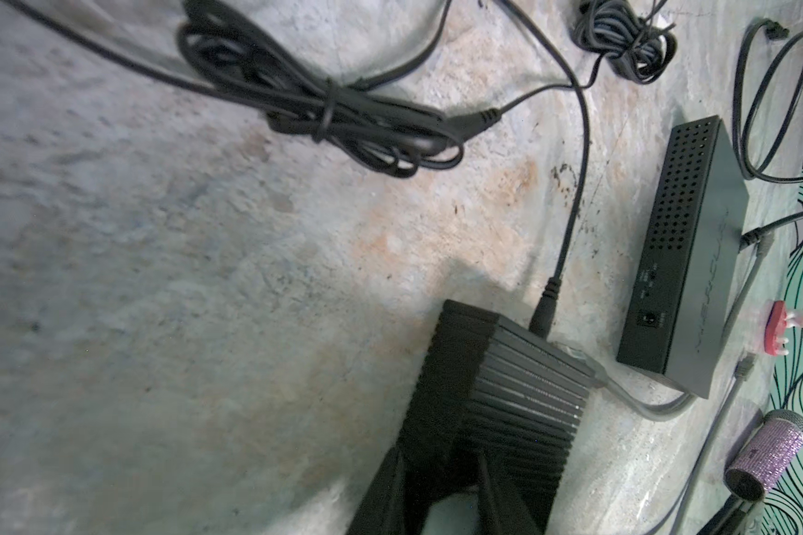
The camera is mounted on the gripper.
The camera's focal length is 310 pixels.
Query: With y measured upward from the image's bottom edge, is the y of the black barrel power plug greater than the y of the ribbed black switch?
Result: yes
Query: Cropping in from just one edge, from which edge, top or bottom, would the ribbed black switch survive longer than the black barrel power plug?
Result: top
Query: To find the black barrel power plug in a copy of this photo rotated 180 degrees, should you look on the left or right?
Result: left
